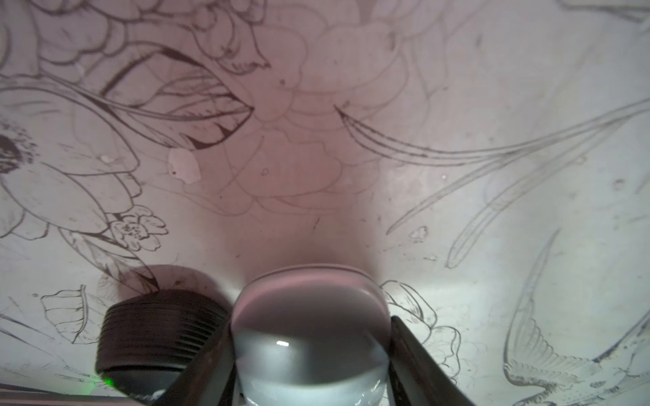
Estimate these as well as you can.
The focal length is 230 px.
range the spot at pixel (306, 212) to the black mouse near (158, 334):
7.7 centimeters.
distance from the spot at pixel (286, 151) to the spot at pixel (154, 133):
4.1 centimeters.
range to the spot at pixel (454, 172):
7.5 centimeters.
the black mouse near (158, 334) depth value:
9.3 centimeters.
deeper of the spot at pixel (497, 379) and the spot at pixel (286, 151):
The spot at pixel (497, 379).
camera range to the spot at pixel (86, 290):
11.0 centimeters.
lens-to-spot at pixel (154, 133) distance:
7.1 centimeters.
the spot at pixel (44, 121) distance from lens:
7.0 centimeters.
